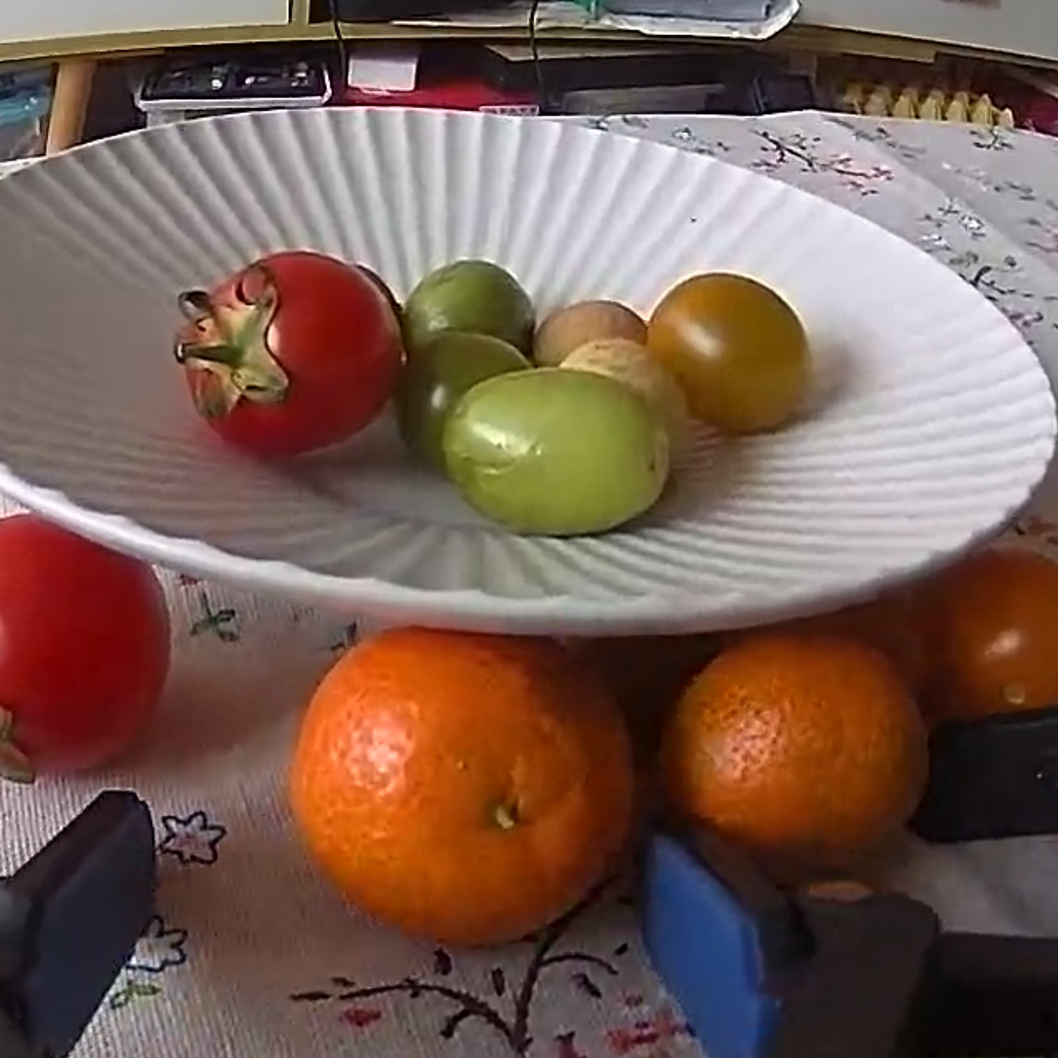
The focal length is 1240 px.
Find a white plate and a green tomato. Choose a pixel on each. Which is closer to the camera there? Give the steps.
White plate: pixel (20, 324), depth ≈ 21.3 cm
Green tomato: pixel (556, 451), depth ≈ 18.7 cm
Depths: 18.7 < 21.3
Answer: green tomato
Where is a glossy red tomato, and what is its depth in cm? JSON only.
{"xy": [30, 639], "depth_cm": 15.7}
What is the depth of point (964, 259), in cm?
35.4
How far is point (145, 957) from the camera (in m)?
0.149
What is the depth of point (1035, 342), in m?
0.307
